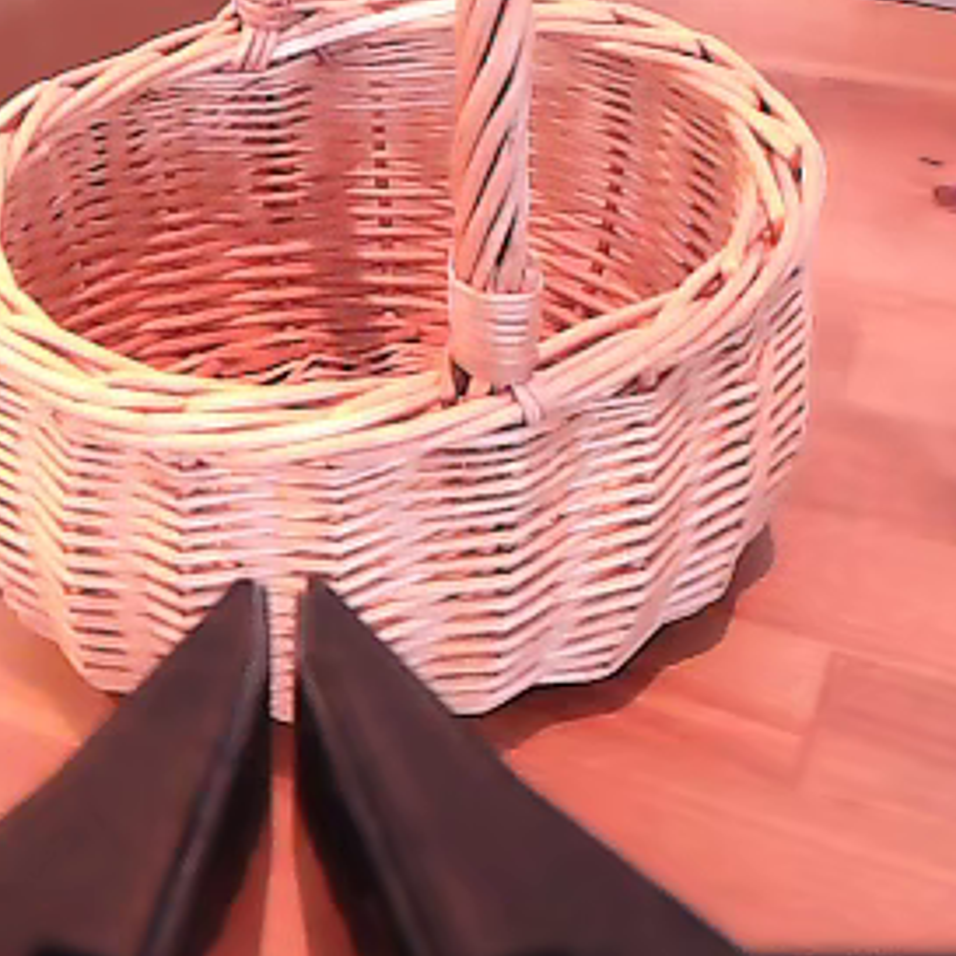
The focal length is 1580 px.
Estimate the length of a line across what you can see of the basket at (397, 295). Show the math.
Real size ≈ 19.9 cm
Edge pixels: (159, 41), (798, 441)
Size in pixels = sqrt((798 - 159)^2 + (441 - 41)^2) = 754 px
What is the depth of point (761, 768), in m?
0.38
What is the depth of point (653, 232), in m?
0.45
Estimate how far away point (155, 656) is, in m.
0.37
